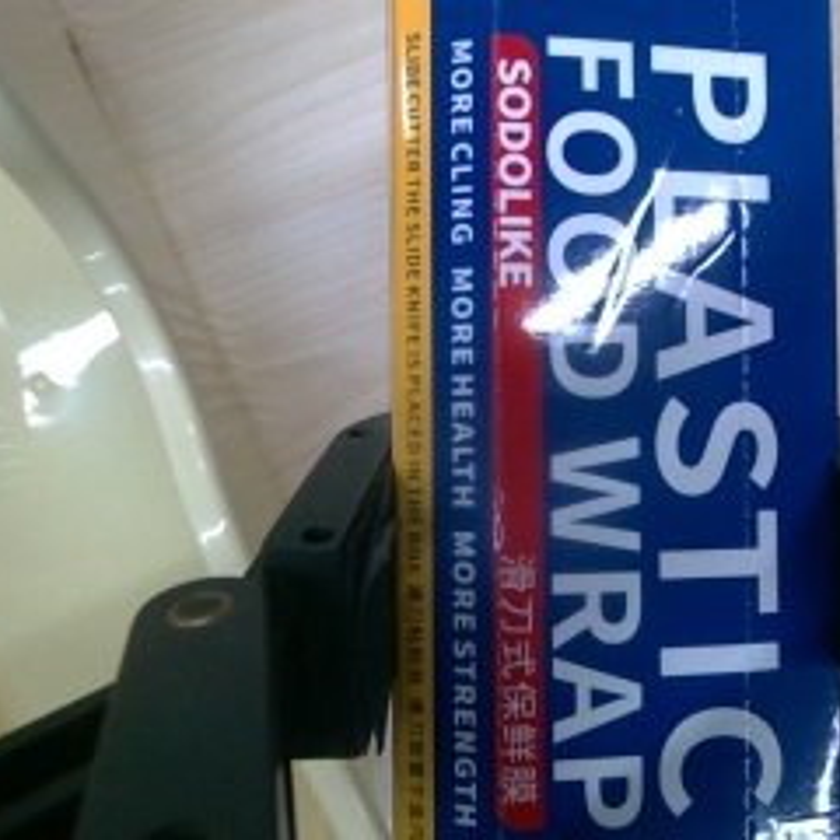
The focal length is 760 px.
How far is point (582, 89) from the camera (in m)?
0.090
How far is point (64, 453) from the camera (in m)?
0.314
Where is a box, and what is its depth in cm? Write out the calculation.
Pixel: (617, 691)
Opposite edges: (397, 419), (834, 419)
Size in the image = 834 − 397 = 437 px
Real size ≈ 5.2 cm
Distance from the camera = focal length × real size / size in the image = 760 × 5.2 / 437 = 9.0 cm
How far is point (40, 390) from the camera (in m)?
0.310
